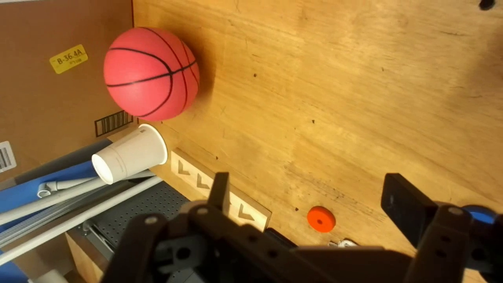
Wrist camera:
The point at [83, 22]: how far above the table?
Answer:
Its height is 8.2 centimeters.
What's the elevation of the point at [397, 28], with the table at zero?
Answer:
Its height is 0.0 centimeters.
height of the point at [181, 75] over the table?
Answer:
It's 6.1 centimeters up.
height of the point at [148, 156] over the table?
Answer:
Its height is 3.6 centimeters.
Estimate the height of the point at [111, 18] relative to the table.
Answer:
It's 4.0 centimeters up.
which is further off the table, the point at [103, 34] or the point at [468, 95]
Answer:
The point at [103, 34] is higher.
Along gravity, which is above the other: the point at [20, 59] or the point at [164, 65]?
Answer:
It's the point at [20, 59].
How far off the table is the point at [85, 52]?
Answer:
Its height is 8.6 centimeters.
